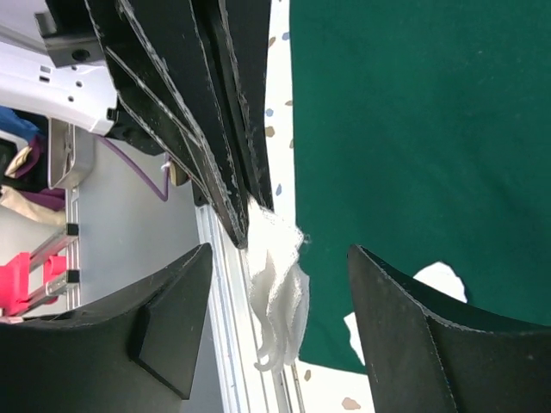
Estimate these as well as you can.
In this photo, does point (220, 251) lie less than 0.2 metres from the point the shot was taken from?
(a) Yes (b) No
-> b
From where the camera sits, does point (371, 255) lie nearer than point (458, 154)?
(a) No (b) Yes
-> b
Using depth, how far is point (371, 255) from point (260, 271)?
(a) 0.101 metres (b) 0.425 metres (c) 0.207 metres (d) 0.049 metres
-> d
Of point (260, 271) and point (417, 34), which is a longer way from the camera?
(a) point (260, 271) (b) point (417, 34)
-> b
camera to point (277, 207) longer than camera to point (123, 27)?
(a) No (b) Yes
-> b
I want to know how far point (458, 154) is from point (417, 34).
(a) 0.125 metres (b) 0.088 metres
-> a
